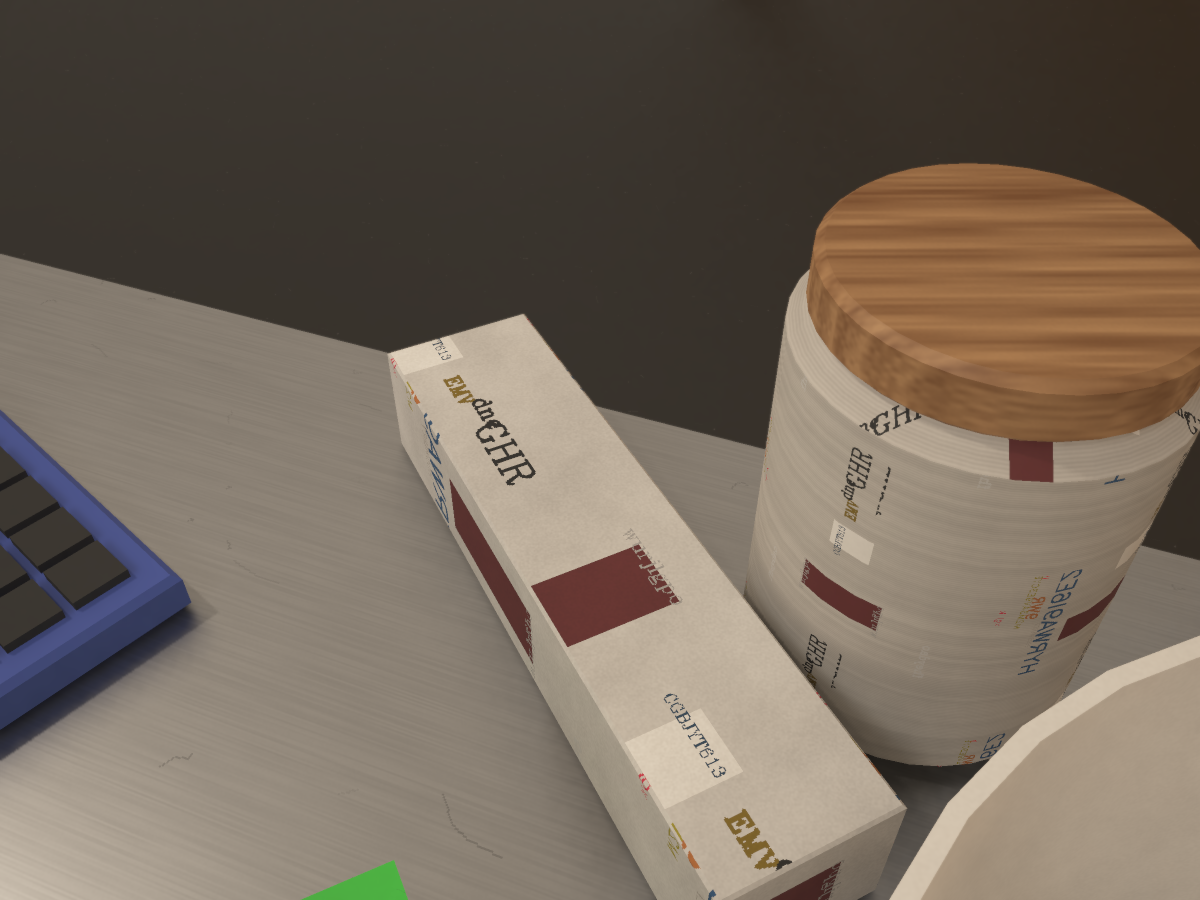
distance from the jar located at (969, 446) to the spot at (449, 537)?
Answer: ~6.8 in
Which lies at the greater depth: the jar located at (969, 446) or the box located at (638, 635)?
Answer: the box
What's nearer the camera in this picture, the spot at (1027, 163) or the spot at (1109, 274)?
Answer: the spot at (1109, 274)
What's the camera's distance to the spot at (1146, 489)?
Answer: ~8.3 in
Is the spot at (1092, 883) nearer the camera than the spot at (902, 697), or is it the reverse?
Answer: the spot at (1092, 883)
What's the camera depth reading for the spot at (449, 537)?
Answer: ~13.0 in
Roughly how far is the spot at (1092, 883) from the box located at (638, 635) in the actual scene?
Answer: ~4.1 in
If I'm looking through this camera, how far away is the spot at (513, 100)?
Answer: ~98.3 in
